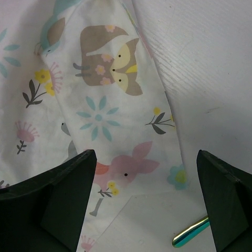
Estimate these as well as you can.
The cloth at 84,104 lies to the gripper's left.
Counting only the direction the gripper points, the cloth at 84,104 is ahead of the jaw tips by 0.063 m.
